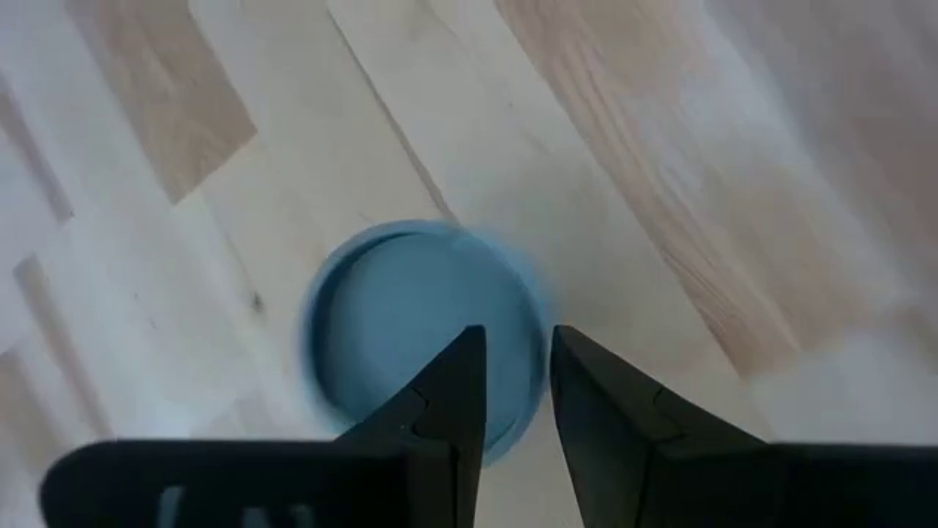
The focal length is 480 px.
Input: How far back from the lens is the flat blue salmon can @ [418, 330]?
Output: Approximately 5.1 in.
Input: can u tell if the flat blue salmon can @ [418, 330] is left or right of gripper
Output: Looks like left.
